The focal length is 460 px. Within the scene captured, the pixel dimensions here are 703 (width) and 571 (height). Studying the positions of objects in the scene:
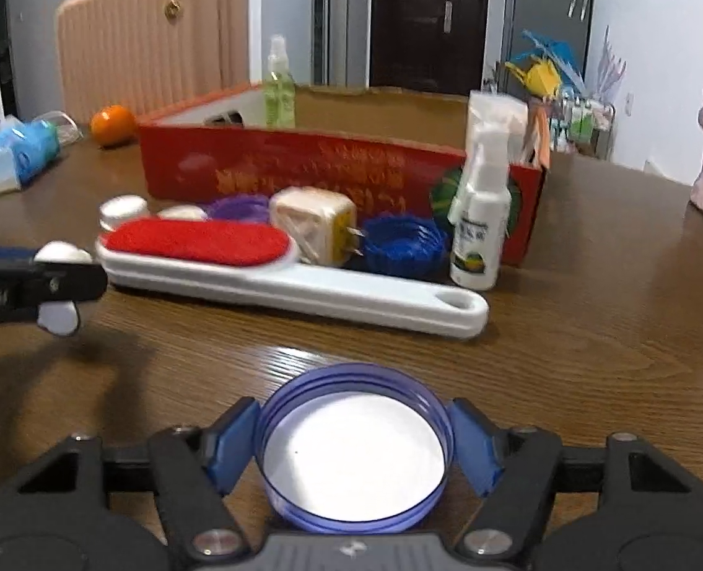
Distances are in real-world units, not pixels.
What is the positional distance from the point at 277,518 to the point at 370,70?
497.4 centimetres

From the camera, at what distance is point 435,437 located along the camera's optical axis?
5.41 inches

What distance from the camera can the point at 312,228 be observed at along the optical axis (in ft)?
0.872

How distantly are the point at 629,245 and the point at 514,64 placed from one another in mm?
2618

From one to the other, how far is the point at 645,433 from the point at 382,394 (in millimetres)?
129

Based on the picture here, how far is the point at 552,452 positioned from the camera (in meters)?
0.082

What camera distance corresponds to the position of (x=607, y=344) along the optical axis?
226 mm

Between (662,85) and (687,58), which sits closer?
(687,58)

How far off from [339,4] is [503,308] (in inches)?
162.98

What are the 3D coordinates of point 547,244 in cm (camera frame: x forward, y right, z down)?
(32.2, 14.6, -3.1)

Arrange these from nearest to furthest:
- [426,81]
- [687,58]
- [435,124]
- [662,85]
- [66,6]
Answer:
[435,124]
[66,6]
[687,58]
[662,85]
[426,81]

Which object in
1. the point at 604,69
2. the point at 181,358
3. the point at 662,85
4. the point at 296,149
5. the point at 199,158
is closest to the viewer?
the point at 181,358

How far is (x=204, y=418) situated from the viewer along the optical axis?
0.594ft

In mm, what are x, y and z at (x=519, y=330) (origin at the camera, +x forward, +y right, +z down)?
(236, 90, 24)

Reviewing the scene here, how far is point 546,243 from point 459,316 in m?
0.147

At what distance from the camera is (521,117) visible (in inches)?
14.61

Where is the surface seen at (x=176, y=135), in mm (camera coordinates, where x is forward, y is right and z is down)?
(339, -140, -121)

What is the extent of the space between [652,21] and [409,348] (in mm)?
1729

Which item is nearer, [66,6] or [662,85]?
[66,6]

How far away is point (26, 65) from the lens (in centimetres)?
309.1

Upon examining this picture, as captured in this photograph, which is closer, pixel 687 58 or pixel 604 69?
pixel 687 58

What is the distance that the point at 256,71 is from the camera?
266.7 centimetres

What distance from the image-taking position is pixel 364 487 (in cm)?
12.5
